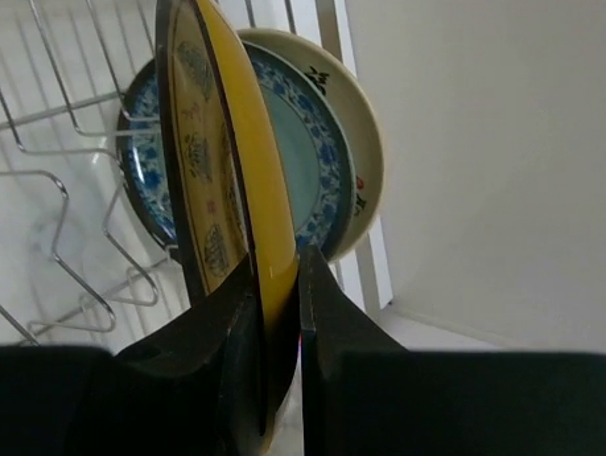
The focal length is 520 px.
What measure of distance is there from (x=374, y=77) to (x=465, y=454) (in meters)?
0.532

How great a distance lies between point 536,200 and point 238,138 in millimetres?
434

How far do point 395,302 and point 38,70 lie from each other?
1.626 ft

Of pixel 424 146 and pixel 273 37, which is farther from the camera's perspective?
pixel 424 146

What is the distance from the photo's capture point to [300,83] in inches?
10.00

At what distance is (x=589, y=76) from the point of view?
1.315 feet

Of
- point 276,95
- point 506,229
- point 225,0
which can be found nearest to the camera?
point 276,95

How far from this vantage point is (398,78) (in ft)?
1.684

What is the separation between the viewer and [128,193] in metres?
0.329

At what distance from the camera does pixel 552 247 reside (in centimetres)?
49.3

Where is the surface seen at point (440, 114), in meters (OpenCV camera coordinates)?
(0.135, -0.112, 0.502)

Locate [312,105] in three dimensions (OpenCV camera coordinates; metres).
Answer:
(0.005, -0.062, 0.258)

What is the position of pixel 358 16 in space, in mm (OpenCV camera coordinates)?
(56, -213, 508)

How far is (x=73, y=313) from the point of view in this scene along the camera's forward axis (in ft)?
1.070

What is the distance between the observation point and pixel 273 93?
0.270 metres

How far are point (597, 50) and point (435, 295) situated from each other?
32.4 centimetres

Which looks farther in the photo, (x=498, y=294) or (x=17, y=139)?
(x=498, y=294)

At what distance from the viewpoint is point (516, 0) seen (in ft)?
1.338

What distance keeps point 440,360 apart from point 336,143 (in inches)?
9.16

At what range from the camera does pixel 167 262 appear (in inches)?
14.52

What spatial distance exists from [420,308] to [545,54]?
1.109ft

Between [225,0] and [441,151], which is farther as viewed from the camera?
[441,151]

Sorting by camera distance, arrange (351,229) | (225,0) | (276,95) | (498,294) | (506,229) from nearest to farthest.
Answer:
(276,95)
(351,229)
(225,0)
(506,229)
(498,294)
